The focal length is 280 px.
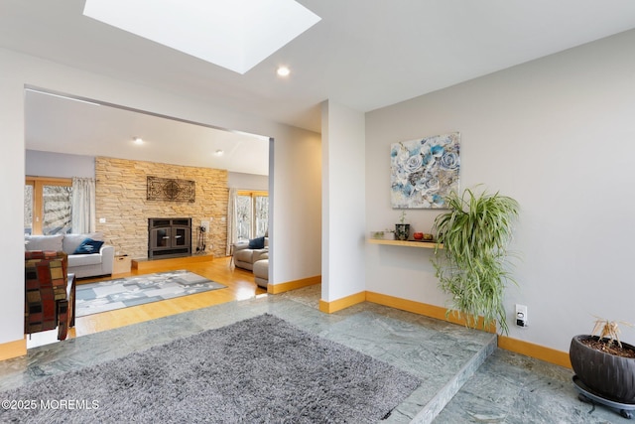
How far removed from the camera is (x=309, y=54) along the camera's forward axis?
2404 mm

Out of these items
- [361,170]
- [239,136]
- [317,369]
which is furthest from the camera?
[239,136]

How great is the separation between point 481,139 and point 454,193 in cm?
58

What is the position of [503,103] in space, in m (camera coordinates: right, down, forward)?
(1.76, -1.03, 2.69)

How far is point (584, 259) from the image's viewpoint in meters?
2.26

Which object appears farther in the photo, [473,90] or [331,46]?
[473,90]

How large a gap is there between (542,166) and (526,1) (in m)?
1.30

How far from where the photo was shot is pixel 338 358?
2.24m

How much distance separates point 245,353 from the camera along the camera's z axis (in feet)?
7.73

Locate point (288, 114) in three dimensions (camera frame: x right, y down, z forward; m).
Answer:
(-0.40, -1.33, 3.88)

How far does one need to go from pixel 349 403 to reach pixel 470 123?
9.00 ft

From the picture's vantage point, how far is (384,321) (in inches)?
120

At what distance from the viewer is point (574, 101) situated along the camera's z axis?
7.59ft

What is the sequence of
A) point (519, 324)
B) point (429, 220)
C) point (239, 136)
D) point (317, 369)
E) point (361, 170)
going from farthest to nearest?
1. point (239, 136)
2. point (361, 170)
3. point (429, 220)
4. point (519, 324)
5. point (317, 369)

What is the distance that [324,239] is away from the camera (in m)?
3.41

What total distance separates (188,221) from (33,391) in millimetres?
6051

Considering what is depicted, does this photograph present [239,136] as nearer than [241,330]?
No

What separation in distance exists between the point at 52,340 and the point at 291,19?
11.7ft

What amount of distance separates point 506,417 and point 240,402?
5.36ft

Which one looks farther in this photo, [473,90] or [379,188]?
[379,188]

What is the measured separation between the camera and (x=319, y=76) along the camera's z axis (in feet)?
9.19

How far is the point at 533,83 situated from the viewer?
2.52m

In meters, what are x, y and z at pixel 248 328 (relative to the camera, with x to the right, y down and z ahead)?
(-0.70, 1.17, 2.86)
